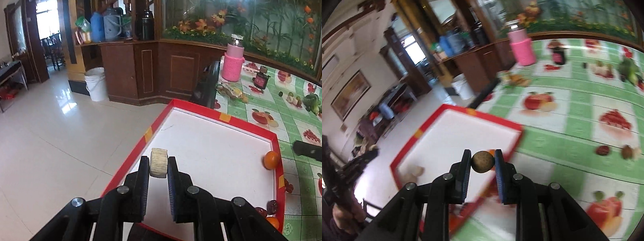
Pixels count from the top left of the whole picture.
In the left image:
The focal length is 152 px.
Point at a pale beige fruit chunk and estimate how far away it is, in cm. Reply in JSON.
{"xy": [159, 163], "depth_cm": 11.3}
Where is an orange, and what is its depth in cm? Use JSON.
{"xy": [271, 160], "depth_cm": 21.5}
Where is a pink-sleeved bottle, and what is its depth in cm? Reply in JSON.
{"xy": [233, 63], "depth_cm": 48.5}
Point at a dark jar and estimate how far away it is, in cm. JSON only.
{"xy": [261, 80], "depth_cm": 48.4}
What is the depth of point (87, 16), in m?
1.409
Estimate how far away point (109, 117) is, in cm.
156.5
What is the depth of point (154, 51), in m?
1.381
